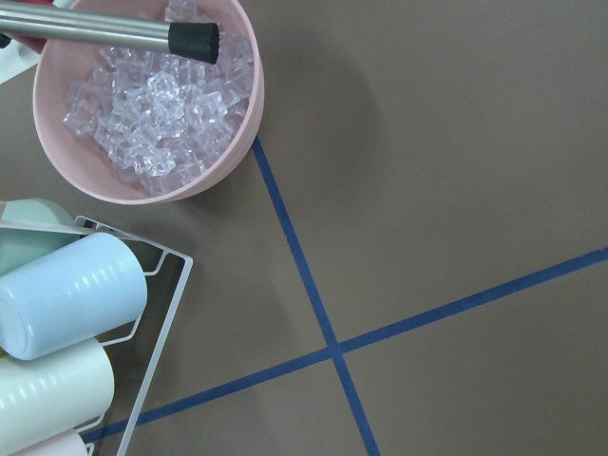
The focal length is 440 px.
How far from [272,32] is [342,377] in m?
0.33

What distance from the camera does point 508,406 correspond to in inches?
14.05

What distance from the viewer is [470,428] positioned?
36.1 cm

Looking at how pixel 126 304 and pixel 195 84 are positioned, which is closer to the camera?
pixel 126 304

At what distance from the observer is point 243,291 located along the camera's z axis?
0.41 m

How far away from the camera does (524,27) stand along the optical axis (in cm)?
38.2

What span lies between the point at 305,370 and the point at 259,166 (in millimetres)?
192

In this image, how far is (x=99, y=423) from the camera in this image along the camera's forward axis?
428mm

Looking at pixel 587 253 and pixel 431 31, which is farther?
pixel 431 31

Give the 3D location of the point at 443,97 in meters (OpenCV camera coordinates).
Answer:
(0.122, -0.118, 0.390)

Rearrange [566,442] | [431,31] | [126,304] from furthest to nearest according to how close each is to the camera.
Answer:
[431,31] → [566,442] → [126,304]

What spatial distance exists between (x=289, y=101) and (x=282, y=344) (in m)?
0.23

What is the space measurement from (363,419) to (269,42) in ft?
1.18

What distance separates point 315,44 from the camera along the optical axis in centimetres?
42.0

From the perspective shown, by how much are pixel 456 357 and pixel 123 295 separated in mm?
269

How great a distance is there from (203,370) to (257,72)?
0.880 feet

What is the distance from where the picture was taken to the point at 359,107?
1.329ft

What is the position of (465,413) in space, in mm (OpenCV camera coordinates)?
(132, 151, 363)

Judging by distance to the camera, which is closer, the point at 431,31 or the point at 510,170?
the point at 510,170

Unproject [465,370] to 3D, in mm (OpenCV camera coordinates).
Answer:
(134, 116, 366)

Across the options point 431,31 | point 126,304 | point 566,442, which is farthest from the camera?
point 431,31

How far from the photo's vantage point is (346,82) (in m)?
0.41

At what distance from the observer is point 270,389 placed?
15.68 inches
